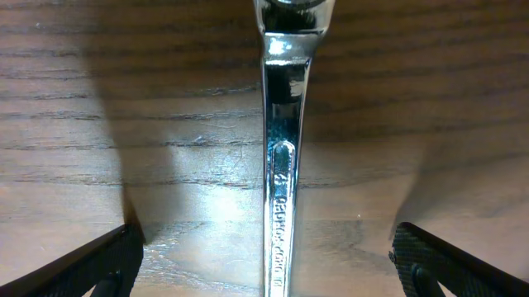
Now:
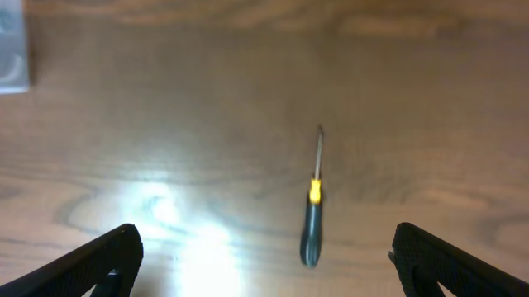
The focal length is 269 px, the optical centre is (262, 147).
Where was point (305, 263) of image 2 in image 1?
out of view
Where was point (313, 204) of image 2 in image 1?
out of view
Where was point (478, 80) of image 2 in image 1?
out of view
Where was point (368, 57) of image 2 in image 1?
out of view
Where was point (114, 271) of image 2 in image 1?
on the gripper
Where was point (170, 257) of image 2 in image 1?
out of view
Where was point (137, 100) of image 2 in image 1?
out of view
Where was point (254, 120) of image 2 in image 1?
out of view
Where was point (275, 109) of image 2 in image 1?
out of view
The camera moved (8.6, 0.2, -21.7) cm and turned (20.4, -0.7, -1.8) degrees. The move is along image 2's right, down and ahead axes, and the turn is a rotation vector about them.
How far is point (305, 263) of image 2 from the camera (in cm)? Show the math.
Same point in image 1: out of view, so can't triangulate
Estimated depth ≈ 29.1 cm
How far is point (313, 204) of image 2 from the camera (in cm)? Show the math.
Same point in image 1: out of view, so can't triangulate
Estimated depth ≈ 28.4 cm
